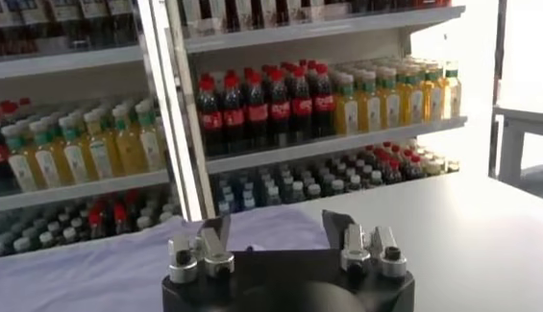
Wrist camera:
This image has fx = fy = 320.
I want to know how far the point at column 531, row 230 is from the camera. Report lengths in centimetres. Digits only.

33.8

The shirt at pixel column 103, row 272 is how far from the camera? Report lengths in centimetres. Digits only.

35.9

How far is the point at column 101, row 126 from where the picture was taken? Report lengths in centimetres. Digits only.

91.9

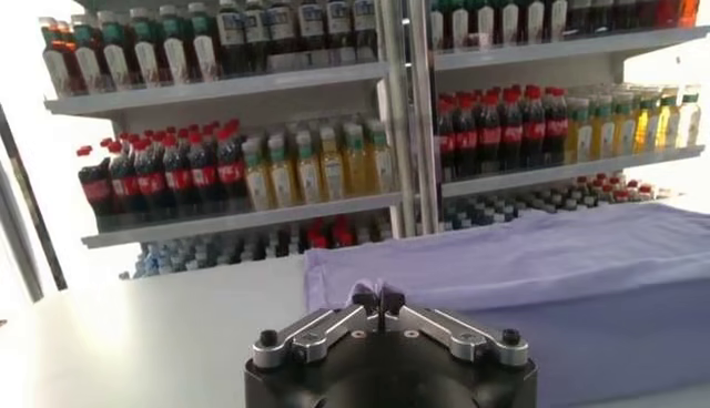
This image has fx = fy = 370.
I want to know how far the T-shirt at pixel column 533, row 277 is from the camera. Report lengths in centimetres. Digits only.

39.5

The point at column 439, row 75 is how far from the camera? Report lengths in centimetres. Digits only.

133.1

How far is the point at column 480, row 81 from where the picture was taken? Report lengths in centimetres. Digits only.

136.0

